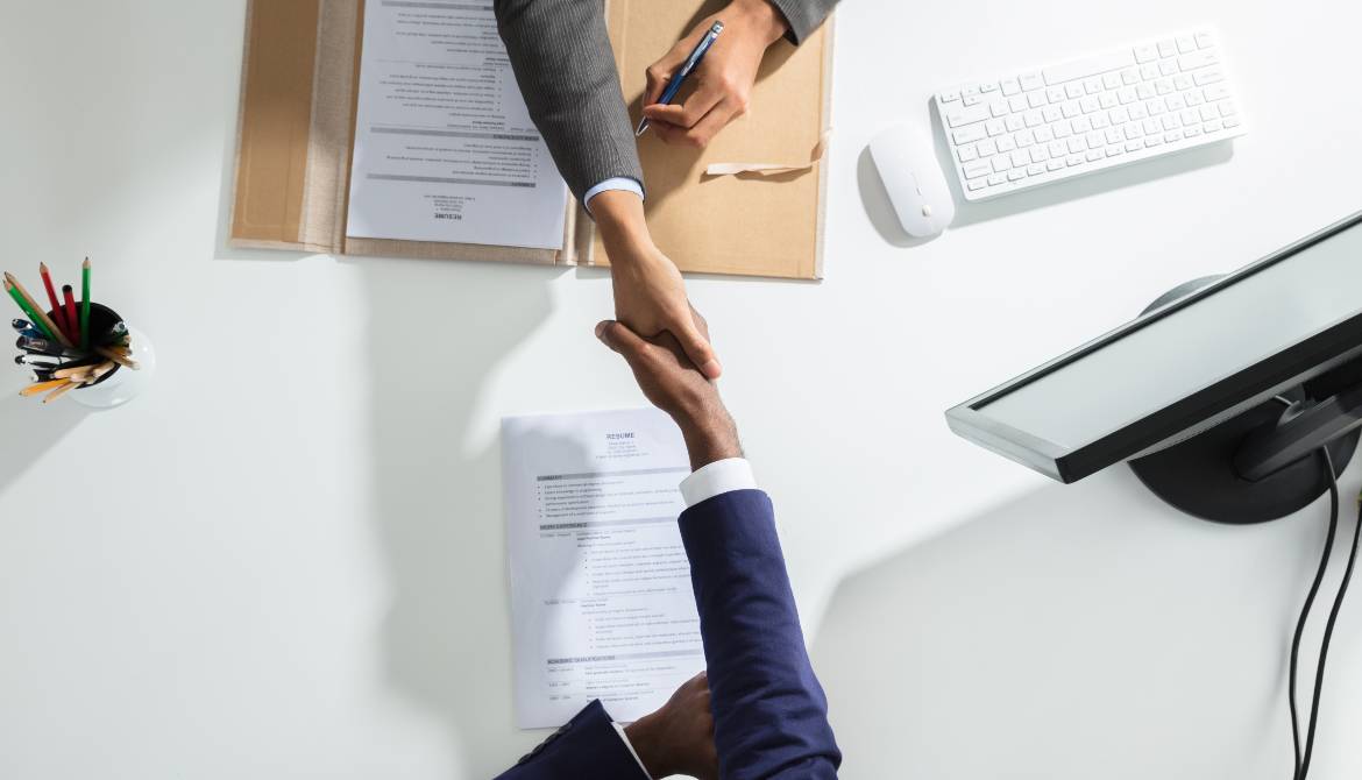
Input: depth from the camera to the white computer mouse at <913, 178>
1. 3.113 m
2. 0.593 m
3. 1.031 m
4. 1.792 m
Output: 3.
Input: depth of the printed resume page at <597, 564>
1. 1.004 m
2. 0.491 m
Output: 1.
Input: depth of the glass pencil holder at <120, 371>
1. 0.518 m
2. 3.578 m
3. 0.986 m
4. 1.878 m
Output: 3.
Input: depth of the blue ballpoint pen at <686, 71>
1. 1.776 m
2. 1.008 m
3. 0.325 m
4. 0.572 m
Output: 2.
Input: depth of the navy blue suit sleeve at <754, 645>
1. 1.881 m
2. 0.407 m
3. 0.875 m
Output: 3.
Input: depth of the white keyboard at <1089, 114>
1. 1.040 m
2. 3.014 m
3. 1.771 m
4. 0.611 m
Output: 1.
